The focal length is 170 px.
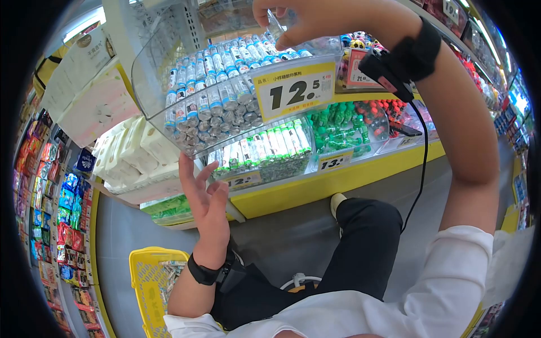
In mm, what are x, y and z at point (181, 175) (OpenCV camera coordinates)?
(-133, 0, 216)

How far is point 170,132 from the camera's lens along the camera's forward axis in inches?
6.76

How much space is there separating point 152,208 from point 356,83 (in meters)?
0.718

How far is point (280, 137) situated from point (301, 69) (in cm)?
24.0

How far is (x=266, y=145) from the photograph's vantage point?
389mm

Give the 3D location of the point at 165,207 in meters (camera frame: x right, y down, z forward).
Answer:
(-0.416, 0.121, 0.538)

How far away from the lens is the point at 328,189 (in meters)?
0.794

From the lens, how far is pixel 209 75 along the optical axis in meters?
0.200

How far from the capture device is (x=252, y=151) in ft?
1.323

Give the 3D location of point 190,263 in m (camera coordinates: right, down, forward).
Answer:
(-0.146, 0.150, 0.237)

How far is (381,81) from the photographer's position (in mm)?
142

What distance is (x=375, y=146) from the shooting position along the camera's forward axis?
51.4 centimetres

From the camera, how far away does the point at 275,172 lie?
0.438m

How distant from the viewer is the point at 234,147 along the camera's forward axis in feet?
1.232
